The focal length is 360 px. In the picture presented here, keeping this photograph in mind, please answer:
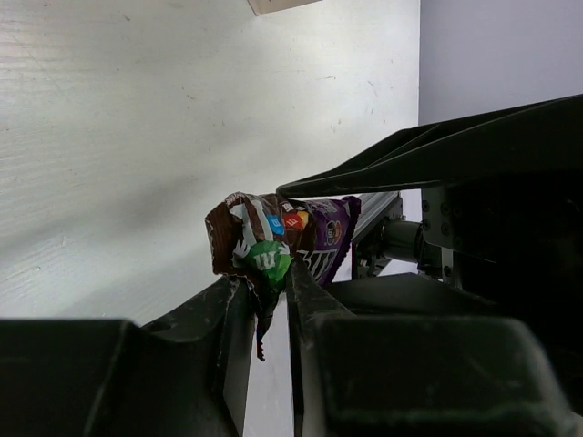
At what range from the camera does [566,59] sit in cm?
57.7

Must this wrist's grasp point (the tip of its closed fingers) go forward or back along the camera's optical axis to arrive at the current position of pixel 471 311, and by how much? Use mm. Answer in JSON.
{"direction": "back", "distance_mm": 20}

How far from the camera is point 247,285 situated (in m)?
0.112

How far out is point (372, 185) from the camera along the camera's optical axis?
138mm

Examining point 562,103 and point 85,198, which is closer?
point 562,103

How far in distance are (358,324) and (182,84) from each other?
0.229 m

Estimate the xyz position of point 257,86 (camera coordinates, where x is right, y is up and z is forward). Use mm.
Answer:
(-22, 109, 289)

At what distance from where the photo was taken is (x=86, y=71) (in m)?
0.180

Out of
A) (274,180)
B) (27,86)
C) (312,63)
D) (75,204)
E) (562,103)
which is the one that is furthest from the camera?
(312,63)

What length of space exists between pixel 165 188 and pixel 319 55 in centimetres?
22.8

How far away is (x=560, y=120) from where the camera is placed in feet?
0.333

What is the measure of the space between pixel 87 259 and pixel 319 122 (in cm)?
26.5

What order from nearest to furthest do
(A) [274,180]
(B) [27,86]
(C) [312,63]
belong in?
1. (B) [27,86]
2. (A) [274,180]
3. (C) [312,63]

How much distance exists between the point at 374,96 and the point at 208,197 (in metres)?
0.334

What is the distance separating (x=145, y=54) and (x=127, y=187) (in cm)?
7.8

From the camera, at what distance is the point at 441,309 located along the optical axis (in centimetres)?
13.3

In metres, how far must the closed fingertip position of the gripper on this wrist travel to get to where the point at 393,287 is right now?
0.055

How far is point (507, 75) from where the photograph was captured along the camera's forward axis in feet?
2.053

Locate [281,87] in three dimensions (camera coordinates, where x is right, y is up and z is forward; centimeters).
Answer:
(-0.3, 11.8, 31.5)

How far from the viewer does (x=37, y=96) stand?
16.3 cm

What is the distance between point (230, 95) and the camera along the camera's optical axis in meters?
0.265

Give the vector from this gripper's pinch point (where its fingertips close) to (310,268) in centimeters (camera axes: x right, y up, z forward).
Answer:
(1.6, -0.3, 0.4)

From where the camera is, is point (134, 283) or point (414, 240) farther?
point (414, 240)

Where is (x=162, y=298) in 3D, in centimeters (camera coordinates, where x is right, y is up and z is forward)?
(-8.1, -5.1, 23.7)

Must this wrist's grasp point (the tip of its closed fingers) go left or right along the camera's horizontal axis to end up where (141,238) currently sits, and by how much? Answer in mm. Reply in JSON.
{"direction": "left", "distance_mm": 82}

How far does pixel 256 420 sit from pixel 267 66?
32.8cm

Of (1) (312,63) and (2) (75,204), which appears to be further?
(1) (312,63)
